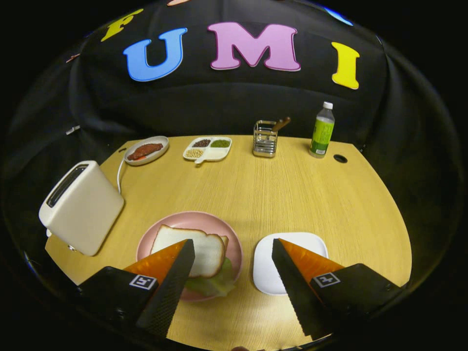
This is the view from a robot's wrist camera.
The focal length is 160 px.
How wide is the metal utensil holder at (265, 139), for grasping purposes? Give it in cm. Around 7.4 centimetres, I'd say.
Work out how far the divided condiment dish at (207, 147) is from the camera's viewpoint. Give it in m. The camera is 0.540 metres from the divided condiment dish at (207, 147).
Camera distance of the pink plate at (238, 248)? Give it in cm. Roughly 25.5 centimetres from the viewpoint.
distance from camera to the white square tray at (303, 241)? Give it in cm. I'd say 26.9 centimetres.
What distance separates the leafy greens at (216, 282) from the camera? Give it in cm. It's roughly 20.9 centimetres from the lens.
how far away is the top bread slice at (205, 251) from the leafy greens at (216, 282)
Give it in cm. That's roughly 6.7 centimetres.
